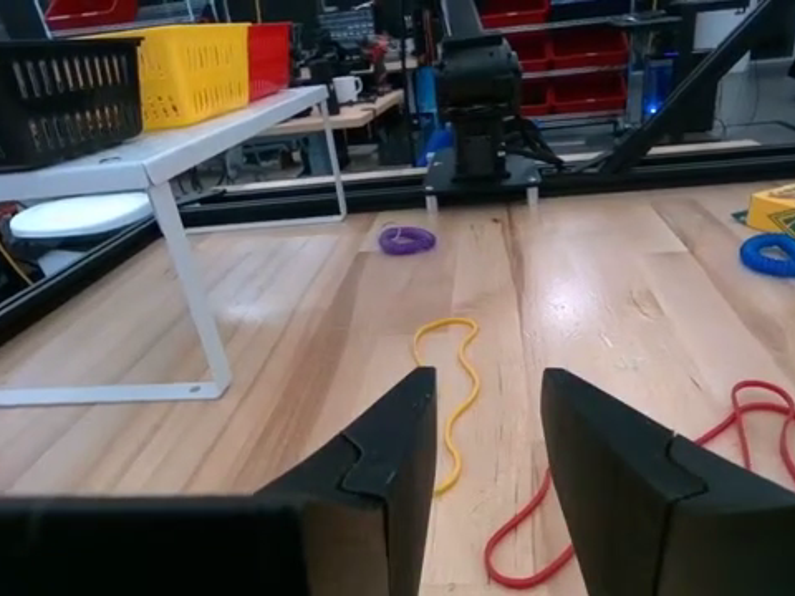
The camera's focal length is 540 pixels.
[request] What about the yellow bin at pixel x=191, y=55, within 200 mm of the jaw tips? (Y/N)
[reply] N
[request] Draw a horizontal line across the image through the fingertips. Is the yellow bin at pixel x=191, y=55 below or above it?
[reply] above
